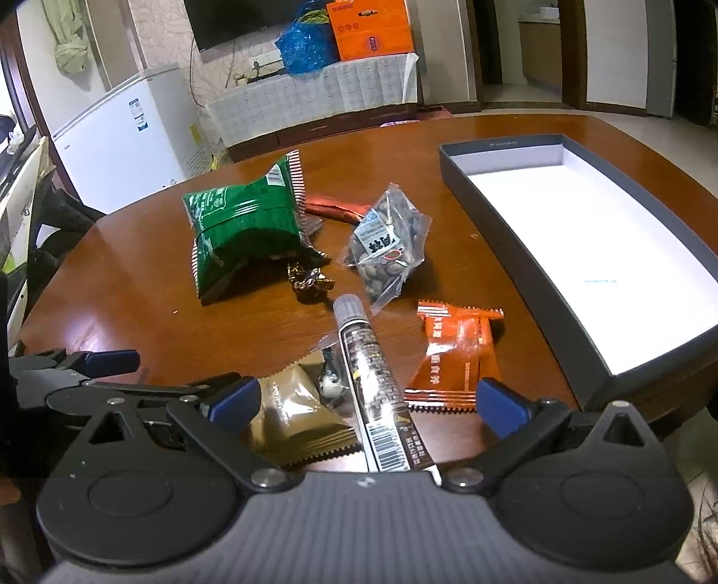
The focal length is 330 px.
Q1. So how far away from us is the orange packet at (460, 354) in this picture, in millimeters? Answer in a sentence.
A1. The z-distance from the camera to the orange packet at (460, 354) is 176 millimeters.

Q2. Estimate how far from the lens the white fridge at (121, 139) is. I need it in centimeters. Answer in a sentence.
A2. The estimated depth of the white fridge at (121, 139) from the camera is 146.8 centimeters.

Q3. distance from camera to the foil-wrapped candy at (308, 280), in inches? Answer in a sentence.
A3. The distance between the lens and the foil-wrapped candy at (308, 280) is 10.0 inches.

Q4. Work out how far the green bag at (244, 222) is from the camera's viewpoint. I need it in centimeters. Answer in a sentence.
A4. The z-distance from the camera to the green bag at (244, 222) is 25.2 centimeters.

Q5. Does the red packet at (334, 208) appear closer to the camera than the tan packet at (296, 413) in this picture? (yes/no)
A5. no

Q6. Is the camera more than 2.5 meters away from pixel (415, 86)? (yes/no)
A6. no

